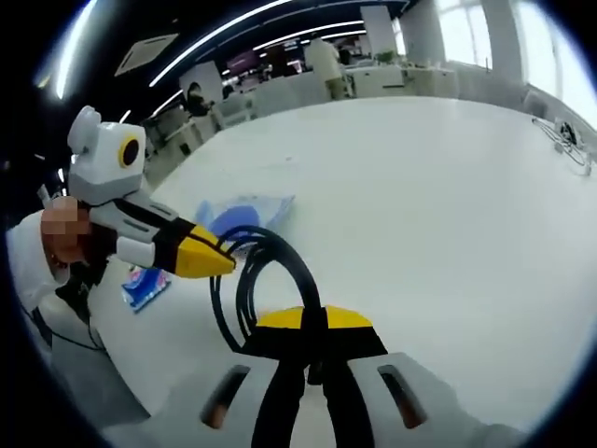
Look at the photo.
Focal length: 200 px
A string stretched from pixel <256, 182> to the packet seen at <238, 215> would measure 12.3 cm.
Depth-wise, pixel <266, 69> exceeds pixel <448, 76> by 84.0 cm.
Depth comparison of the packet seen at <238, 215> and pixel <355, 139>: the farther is pixel <355, 139>.
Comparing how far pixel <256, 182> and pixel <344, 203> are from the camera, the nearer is pixel <344, 203>.
